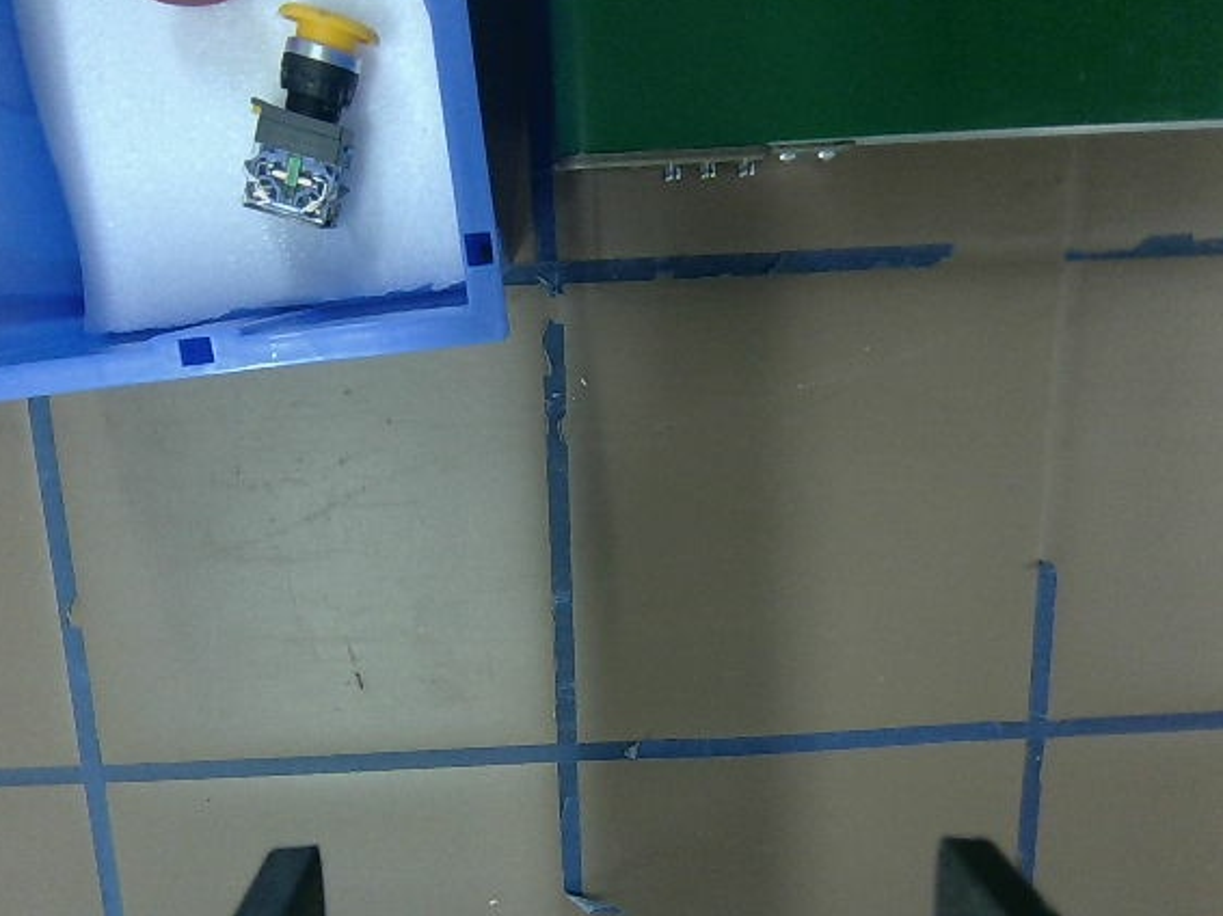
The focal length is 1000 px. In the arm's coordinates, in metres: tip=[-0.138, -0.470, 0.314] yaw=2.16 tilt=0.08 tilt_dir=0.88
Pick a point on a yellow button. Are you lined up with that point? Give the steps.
Yellow button: at (305, 115)
Going straight down, the gripper lands at: (558, 499)
Offset right in the image ≈ -0.098 m
Offset up in the image ≈ 0.165 m
Image right, in the arm's axes = (cos(yaw), sin(yaw)) = (cos(2.16), sin(2.16)) = (-0.556, 0.831)
Image up, in the arm's axes = (-sin(yaw), cos(yaw)) = (-0.831, -0.556)
Move = offset right × image right + offset up × image up = -0.098 × (-0.556, 0.831) + 0.165 × (-0.831, -0.556) = (-0.083, -0.173) m
Target = tip + move = (-0.138, -0.470) + (-0.083, -0.173) = (-0.221, -0.643) m
Distance to move = √((-0.083)² + (-0.173)²) = 0.192 m
Lined up (within 0.02 m)? 0.192 ≥ 0.02, so no
